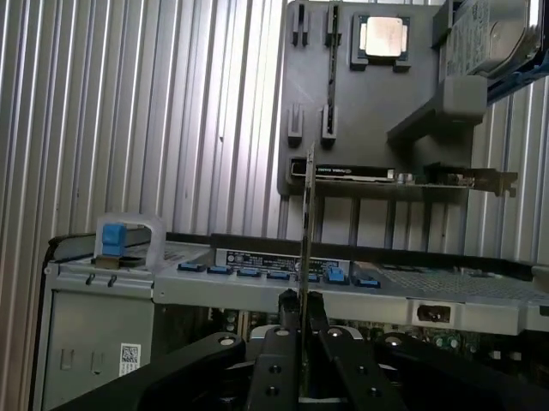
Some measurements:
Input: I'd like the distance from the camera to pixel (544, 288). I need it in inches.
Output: around 11.3in
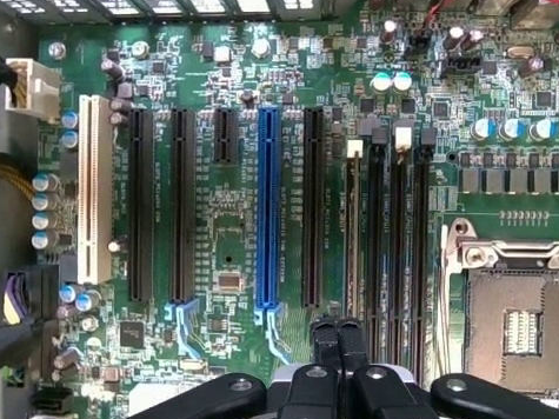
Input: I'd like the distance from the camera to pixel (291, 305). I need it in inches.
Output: around 8.5in
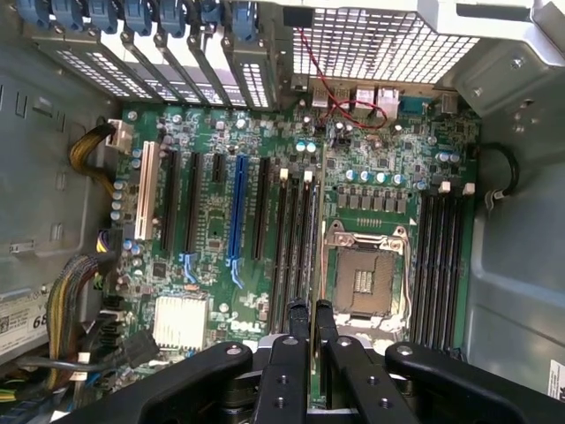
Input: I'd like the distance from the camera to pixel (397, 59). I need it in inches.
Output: around 9.1in
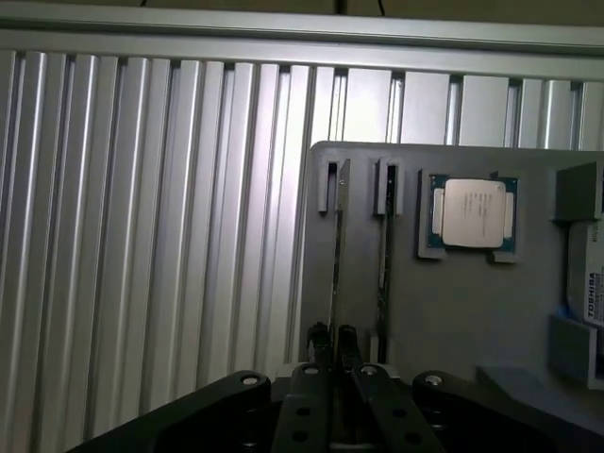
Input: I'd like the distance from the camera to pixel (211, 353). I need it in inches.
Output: around 10.2in
